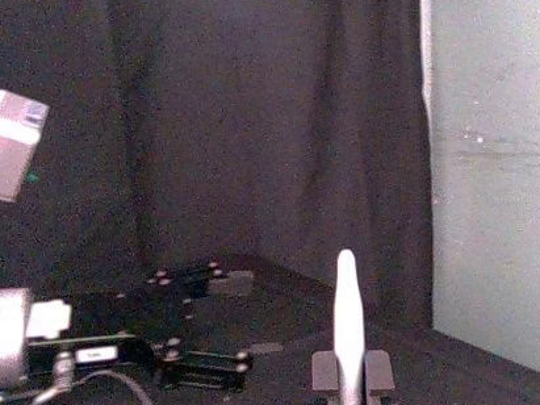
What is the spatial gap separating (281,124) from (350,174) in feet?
0.497

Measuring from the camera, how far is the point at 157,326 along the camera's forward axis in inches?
13.83

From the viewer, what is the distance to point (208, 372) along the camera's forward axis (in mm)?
331

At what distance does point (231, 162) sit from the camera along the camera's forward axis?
86.6 cm

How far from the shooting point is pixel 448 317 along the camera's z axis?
0.933m

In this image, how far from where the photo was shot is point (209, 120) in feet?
2.738

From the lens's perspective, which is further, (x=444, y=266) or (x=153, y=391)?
(x=444, y=266)

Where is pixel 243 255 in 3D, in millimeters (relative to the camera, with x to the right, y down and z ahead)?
(-44, 91, 909)

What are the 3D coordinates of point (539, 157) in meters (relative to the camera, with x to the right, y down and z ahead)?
(0.402, -0.067, 0.738)

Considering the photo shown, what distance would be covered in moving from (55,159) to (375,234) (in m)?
0.534

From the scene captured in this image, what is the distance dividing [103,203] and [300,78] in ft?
1.208

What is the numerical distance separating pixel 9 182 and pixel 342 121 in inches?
26.95

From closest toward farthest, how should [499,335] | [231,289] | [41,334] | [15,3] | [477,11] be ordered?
1. [41,334]
2. [231,289]
3. [15,3]
4. [477,11]
5. [499,335]

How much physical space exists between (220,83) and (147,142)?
145 millimetres

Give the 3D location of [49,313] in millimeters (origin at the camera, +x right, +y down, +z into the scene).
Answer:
(-140, 70, 346)

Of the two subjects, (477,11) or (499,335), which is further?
(499,335)

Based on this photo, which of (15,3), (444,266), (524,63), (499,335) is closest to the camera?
(15,3)

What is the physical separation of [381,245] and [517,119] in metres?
0.319

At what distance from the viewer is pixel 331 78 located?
86.6 cm

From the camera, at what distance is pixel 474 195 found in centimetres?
84.5

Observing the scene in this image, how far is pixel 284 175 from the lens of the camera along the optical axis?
89.4 centimetres

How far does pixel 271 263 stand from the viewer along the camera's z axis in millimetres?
855
